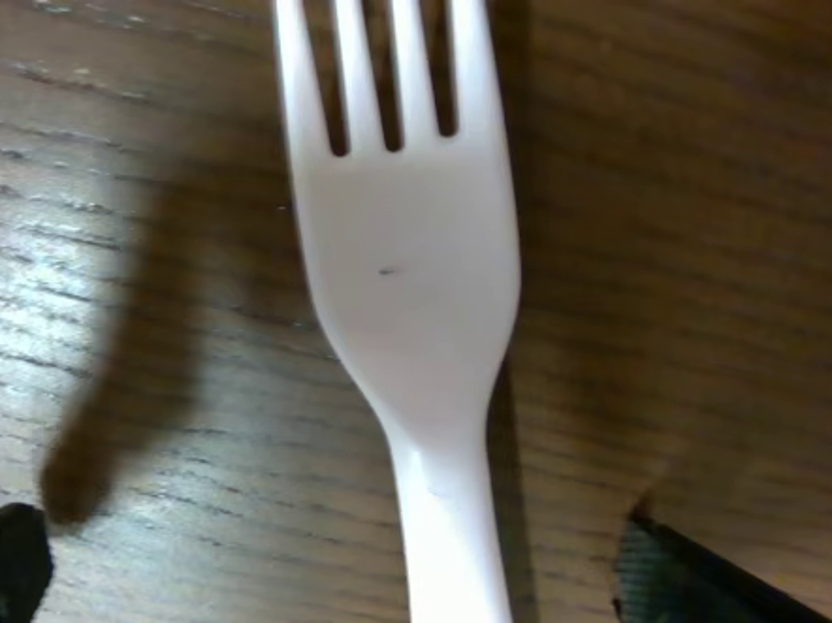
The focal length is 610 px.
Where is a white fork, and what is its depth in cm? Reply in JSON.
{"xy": [405, 213], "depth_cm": 7.5}
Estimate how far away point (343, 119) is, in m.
0.07
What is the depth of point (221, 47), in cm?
7.0
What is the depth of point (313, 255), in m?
0.08
